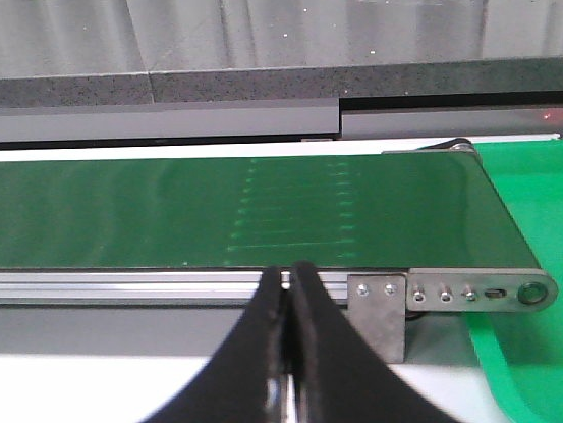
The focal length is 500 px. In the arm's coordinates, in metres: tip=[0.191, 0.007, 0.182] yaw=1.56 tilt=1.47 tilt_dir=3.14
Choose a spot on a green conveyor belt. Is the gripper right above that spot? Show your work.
Green conveyor belt: pixel (399, 209)
Going straight down, the gripper lands: below the image
Offset right in the image ≈ 0.068 m
Offset up in the image ≈ 0.206 m
Image right, in the arm's axes = (cos(yaw), sin(yaw)) = (cos(1.56), sin(1.56)) = (0.011, 1.000)
Image up, in the arm's axes = (-sin(yaw), cos(yaw)) = (-1.000, 0.011)
Move = offset right × image right + offset up × image up = 0.068 × (0.011, 1.000) + 0.206 × (-1.000, 0.011) = (-0.205, 0.070) m
Target = tip + move = (0.191, 0.007) + (-0.205, 0.070) = (-0.014, 0.077) m
Length of the move = √((-0.205)² + 0.070²) = 0.217 m
Lined up (within 0.02 m)? 0.217 ≥ 0.02, so no
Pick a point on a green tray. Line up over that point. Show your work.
Green tray: pixel (546, 361)
Going straight down, the gripper lands: below the image
Offset right in the image ≈ 0.143 m
Offset up in the image ≈ 0.134 m
Image right, in the arm's axes = (cos(yaw), sin(yaw)) = (cos(1.56), sin(1.56)) = (0.011, 1.000)
Image up, in the arm's axes = (-sin(yaw), cos(yaw)) = (-1.000, 0.011)
Move = offset right × image right + offset up × image up = 0.143 × (0.011, 1.000) + 0.134 × (-1.000, 0.011) = (-0.132, 0.144) m
Target = tip + move = (0.191, 0.007) + (-0.132, 0.144) = (0.059, 0.151) m
Length of the move = √((-0.132)² + 0.144²) = 0.195 m
Already lined up (within 0.02 m)? 0.195 ≥ 0.02, so no
